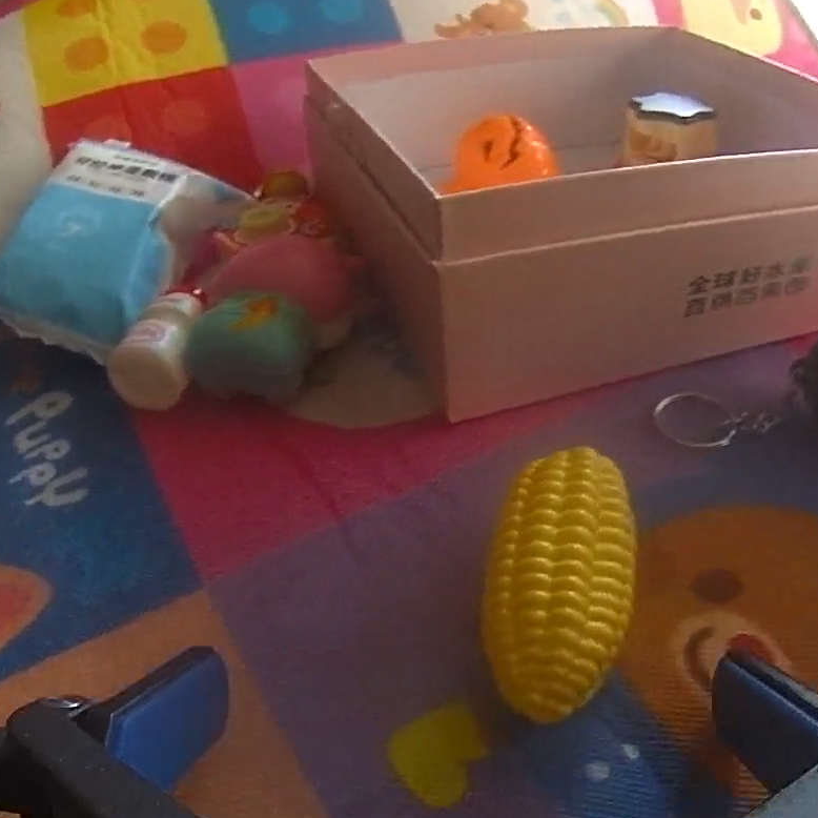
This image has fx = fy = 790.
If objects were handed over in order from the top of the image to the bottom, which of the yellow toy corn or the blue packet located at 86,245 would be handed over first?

the blue packet

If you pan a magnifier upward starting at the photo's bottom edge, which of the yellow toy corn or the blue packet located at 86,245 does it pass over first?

the yellow toy corn

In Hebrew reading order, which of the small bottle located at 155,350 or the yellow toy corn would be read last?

the small bottle

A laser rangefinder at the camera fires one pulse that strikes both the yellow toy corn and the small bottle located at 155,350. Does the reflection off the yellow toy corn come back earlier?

yes

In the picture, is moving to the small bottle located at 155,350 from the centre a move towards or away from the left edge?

towards

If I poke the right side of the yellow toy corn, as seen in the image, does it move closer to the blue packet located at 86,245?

yes

